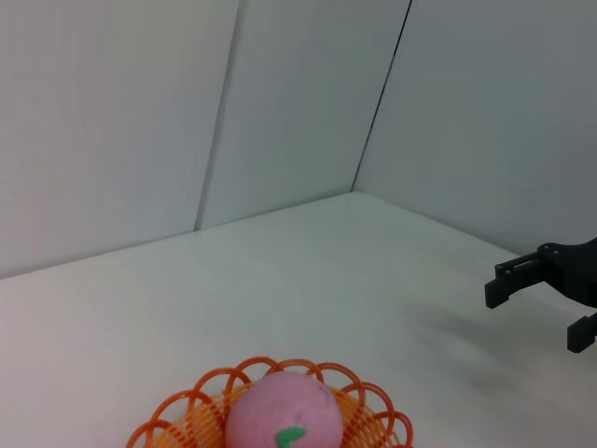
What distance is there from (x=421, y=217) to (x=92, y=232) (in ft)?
1.69

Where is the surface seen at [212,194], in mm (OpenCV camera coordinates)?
(-85, -34, 601)

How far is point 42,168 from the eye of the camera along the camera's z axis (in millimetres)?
422

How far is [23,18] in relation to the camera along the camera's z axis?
0.36 m

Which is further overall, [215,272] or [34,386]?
[215,272]

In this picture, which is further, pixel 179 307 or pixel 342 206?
pixel 342 206

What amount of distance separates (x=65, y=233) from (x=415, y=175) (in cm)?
53.5

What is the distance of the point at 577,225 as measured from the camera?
75.4 centimetres

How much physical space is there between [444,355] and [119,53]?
361 millimetres

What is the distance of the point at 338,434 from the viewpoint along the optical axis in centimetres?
31.3

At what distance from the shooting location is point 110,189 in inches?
19.00

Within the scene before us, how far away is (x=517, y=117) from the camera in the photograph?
2.465 ft

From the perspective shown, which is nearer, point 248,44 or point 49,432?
point 49,432

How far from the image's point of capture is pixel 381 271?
0.63 meters

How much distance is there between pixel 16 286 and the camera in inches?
16.96

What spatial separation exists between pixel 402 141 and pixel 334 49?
0.720 ft

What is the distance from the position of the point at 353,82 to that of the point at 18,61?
462 mm

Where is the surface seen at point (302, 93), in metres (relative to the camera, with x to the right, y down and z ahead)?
(0.012, -0.154, 0.659)

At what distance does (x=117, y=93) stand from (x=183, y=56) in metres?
0.07

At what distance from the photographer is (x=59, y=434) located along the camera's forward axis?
0.31 metres

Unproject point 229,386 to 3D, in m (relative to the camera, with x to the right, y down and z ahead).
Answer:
(-0.037, 0.096, 0.341)

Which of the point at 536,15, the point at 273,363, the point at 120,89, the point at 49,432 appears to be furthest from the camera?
the point at 536,15

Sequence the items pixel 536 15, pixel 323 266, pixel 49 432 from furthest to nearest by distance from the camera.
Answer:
pixel 536 15
pixel 323 266
pixel 49 432
